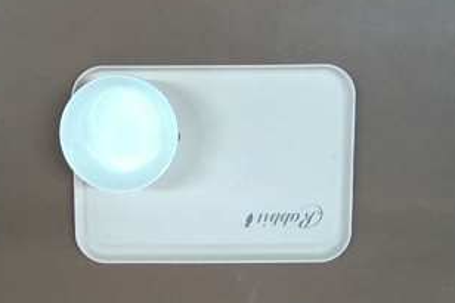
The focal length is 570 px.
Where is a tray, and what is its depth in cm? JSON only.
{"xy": [256, 188], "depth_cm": 63.6}
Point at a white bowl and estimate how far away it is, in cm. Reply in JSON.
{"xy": [118, 118], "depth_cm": 61.1}
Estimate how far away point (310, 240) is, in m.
0.641
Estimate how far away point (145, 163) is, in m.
0.609
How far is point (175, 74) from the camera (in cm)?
62.3
